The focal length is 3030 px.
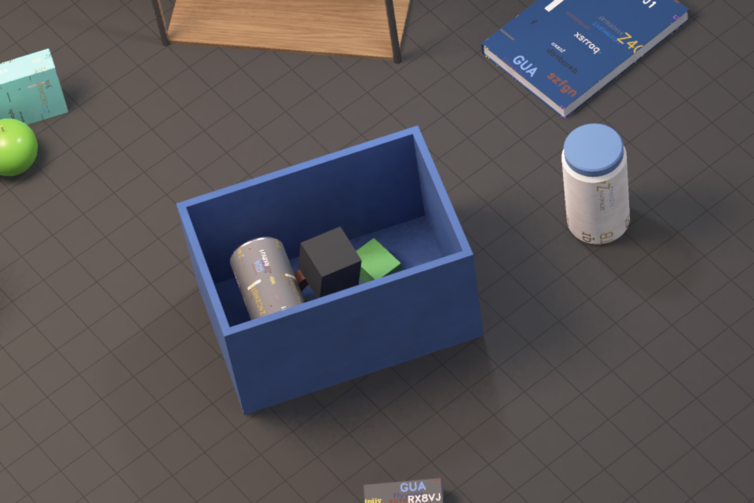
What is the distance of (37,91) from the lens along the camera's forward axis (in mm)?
3808

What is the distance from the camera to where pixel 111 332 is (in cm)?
365.9

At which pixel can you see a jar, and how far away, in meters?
(595, 184), 3.554 meters

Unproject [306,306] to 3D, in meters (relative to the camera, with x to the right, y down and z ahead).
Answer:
(-0.080, 0.062, 3.446)

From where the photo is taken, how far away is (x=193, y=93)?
3856 millimetres

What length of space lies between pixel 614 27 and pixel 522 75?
0.446 ft

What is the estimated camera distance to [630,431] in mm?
3507

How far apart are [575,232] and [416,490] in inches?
15.99

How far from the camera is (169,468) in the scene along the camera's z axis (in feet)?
11.617

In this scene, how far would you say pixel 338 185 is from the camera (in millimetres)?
3604

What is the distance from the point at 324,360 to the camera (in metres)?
3.536

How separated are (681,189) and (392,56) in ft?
1.382

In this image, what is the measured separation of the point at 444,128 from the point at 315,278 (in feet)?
1.163

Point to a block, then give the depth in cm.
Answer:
[376, 262], 363.4 cm

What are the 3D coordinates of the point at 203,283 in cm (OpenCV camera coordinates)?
(-20.1, 3.7, 350.7)

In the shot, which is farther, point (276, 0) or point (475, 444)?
point (276, 0)

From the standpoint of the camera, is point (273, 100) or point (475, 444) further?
point (273, 100)

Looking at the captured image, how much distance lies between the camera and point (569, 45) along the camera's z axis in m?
3.813

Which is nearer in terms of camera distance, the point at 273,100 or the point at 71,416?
the point at 71,416
